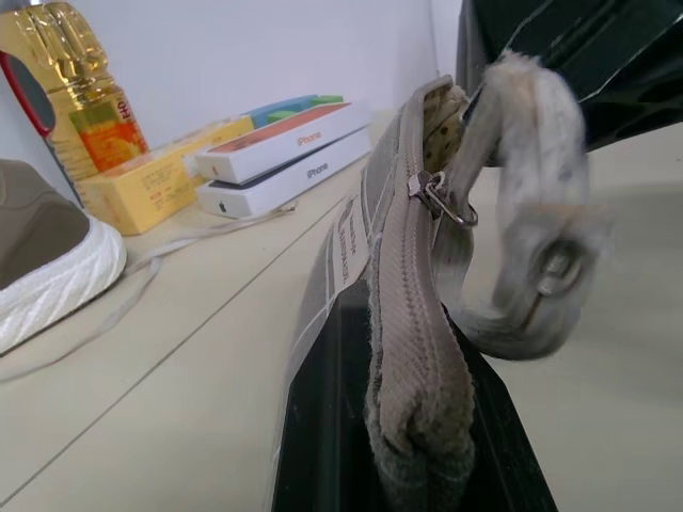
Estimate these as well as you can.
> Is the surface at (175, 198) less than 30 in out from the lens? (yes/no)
yes
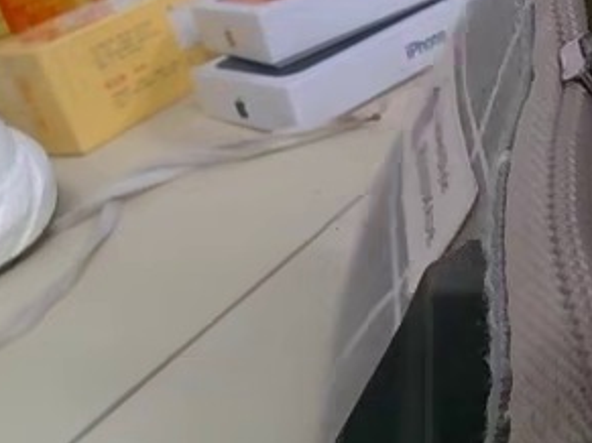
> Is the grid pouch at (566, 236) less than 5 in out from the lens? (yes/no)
yes
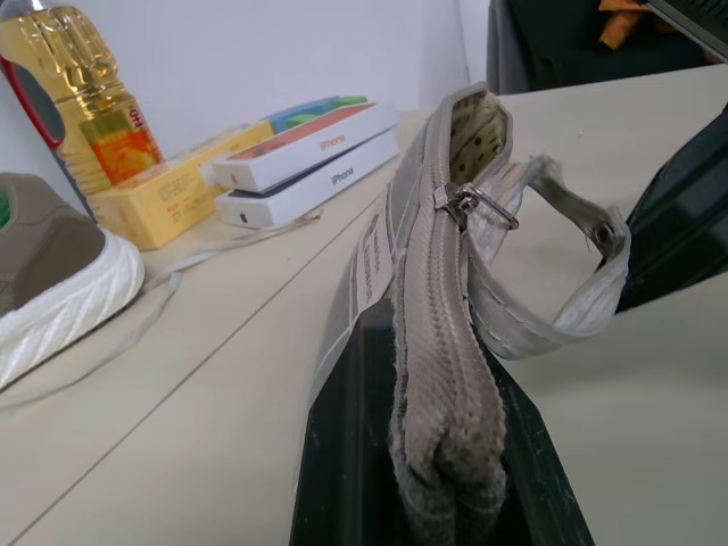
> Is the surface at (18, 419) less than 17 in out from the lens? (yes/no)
yes
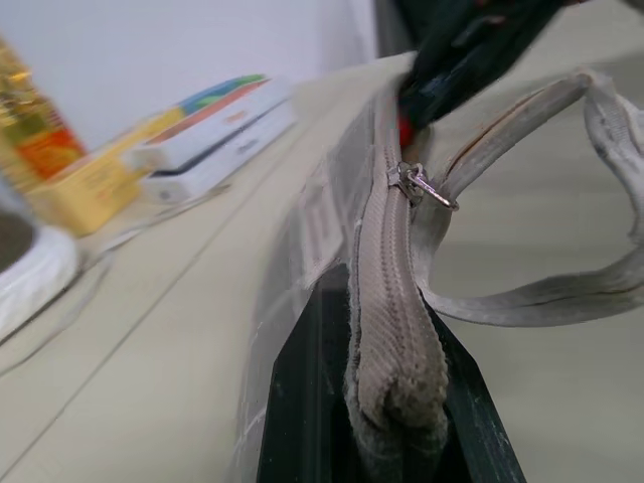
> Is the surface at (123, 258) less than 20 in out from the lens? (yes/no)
yes
